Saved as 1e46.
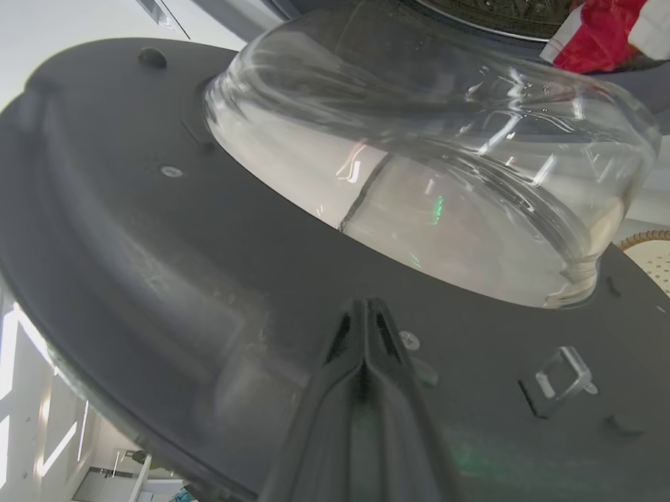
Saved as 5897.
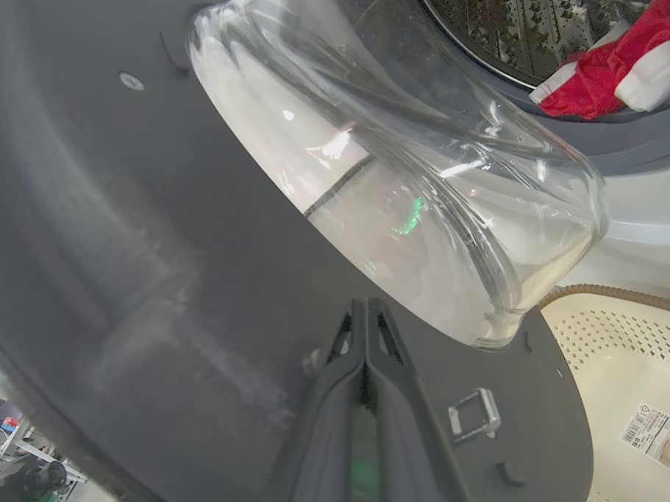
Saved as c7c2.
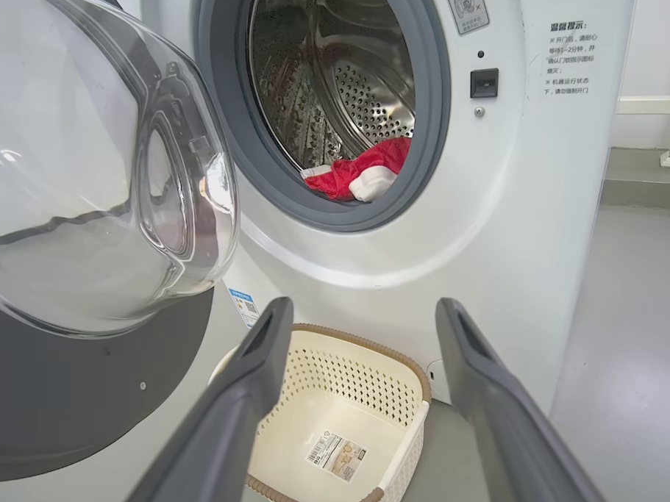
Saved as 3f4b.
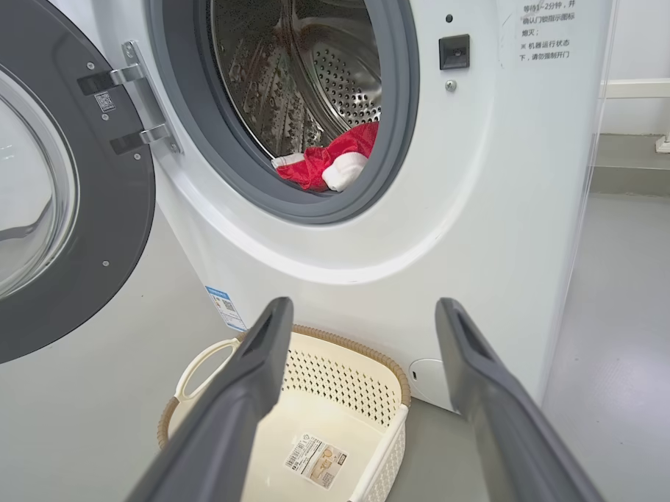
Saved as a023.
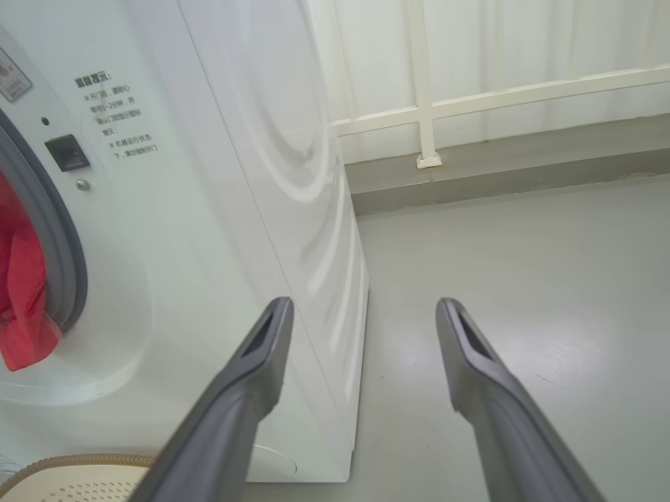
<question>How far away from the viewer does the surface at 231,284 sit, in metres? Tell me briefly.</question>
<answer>Somewhere near 0.278 m.</answer>
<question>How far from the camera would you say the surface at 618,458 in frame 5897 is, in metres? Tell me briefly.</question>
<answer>Its depth is about 0.424 m.</answer>
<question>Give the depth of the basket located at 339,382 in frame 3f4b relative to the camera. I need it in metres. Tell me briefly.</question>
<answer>Somewhere near 0.558 m.</answer>
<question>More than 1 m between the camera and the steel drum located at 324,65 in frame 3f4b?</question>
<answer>no</answer>
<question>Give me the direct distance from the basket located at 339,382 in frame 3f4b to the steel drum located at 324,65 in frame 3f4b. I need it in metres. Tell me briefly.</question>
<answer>~0.635 m</answer>
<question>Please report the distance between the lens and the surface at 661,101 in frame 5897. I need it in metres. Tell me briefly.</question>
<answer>Depth: 0.286 m.</answer>
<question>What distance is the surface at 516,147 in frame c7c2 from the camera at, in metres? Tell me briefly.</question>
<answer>0.306 m, roughly.</answer>
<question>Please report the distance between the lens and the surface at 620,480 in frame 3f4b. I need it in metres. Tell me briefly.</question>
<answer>0.404 m from the camera.</answer>
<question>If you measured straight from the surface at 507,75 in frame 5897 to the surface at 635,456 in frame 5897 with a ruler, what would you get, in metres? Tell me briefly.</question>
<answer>It's about 0.493 m.</answer>
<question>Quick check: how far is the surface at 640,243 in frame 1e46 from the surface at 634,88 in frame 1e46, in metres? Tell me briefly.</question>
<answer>Best guess: 0.240 m.</answer>
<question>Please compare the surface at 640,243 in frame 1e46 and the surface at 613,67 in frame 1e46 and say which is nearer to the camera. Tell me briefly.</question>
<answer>It's the surface at 613,67 in frame 1e46.</answer>
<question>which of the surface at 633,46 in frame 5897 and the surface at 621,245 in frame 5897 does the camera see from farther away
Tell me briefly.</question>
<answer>I'd go with the surface at 621,245 in frame 5897.</answer>
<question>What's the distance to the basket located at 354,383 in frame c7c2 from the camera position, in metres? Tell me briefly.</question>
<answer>Around 0.595 m.</answer>
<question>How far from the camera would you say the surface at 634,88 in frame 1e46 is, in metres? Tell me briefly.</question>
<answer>0.256 m or so.</answer>
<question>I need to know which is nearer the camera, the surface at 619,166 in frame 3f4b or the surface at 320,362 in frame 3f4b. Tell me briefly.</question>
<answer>Looks like the surface at 320,362 in frame 3f4b.</answer>
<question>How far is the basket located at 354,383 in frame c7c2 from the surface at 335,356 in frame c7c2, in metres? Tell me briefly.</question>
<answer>Looks like 0.058 m.</answer>
